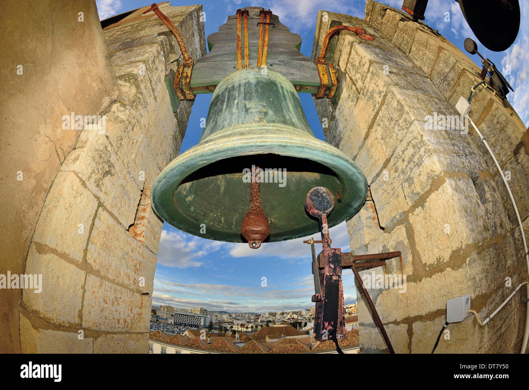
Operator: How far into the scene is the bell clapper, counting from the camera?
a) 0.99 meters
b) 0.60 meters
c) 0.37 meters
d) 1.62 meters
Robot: d) 1.62 meters
